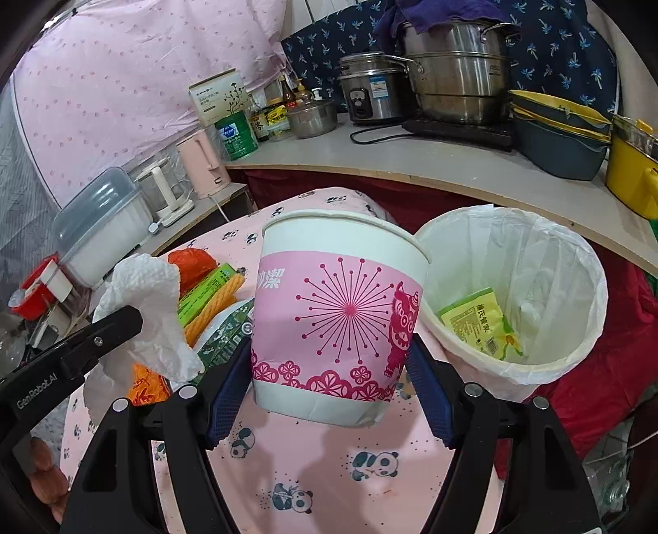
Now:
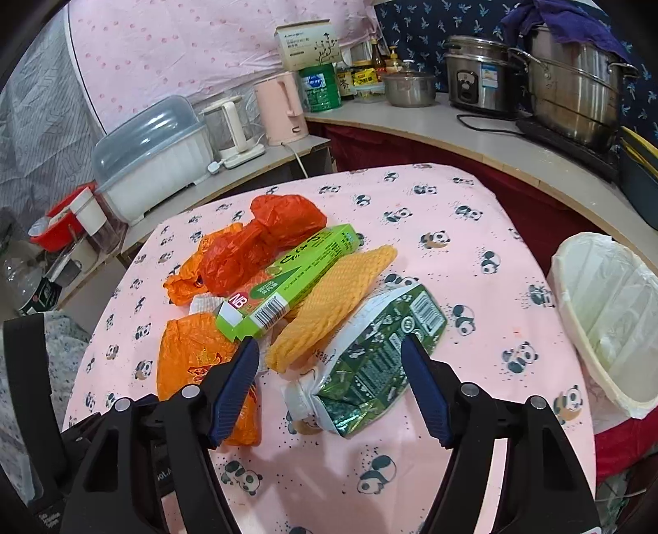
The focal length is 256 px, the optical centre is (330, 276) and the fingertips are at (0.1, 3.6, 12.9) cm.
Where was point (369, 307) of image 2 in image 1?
[218, 319]
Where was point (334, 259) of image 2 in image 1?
[215, 291]
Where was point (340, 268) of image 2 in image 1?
[215, 296]
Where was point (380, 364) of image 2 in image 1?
[226, 357]
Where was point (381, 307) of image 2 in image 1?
[224, 318]
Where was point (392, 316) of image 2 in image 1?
[233, 323]
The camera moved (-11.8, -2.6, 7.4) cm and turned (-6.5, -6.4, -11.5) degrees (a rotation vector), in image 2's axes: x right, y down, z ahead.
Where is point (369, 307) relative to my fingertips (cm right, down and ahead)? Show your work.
In image 1: (218, 319)
Lens distortion: too large to triangulate
Estimated depth ≈ 17.5 cm
Right of the camera = (x - centre x) · depth / focal length = (369 - 330) · 17.5 / 256 = 2.7 cm
Down from the camera = (y - centre y) · depth / focal length = (307 - 276) · 17.5 / 256 = 2.1 cm
From the fingertips = (right, down, depth) - fingertips = (2.7, 2.1, 17.5) - (0.1, 3.6, 12.9) = (2.6, -1.5, 4.6) cm
Would the fingertips close on that exact spot? no
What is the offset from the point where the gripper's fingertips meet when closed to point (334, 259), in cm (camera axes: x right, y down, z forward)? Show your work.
In image 1: (215, 291)
Lens distortion: too large to triangulate
Estimated depth ≈ 25.4 cm
Right of the camera = (x - centre x) · depth / focal length = (334 - 330) · 25.4 / 256 = 0.4 cm
Down from the camera = (y - centre y) · depth / focal length = (259 - 276) · 25.4 / 256 = -1.7 cm
From the fingertips = (right, down, depth) - fingertips = (0.4, -1.7, 25.4) - (0.1, 3.6, 12.9) = (0.3, -5.3, 12.5) cm
Would the fingertips close on that exact spot? no
